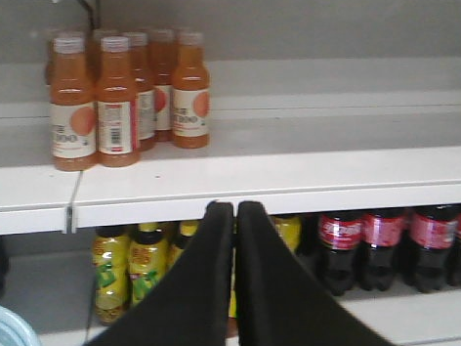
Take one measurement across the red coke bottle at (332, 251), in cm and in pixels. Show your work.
True size ≈ 6.5 cm
Opposite edges: (320, 250), (356, 253)
Size in pixels = sqrt((356 - 320)^2 + (253 - 250)^2) = 36 px
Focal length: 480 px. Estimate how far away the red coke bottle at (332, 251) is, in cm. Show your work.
Distance = focal length * true size / size in pixels = 480 * 6.5 / 36 = 86.7 cm
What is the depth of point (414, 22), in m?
0.994
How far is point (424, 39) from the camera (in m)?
1.008
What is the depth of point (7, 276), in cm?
94.2
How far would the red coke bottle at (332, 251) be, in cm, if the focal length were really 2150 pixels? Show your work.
Distance = focal length * true size / size in pixels = 2150 * 6.5 / 36 = 388.2 cm
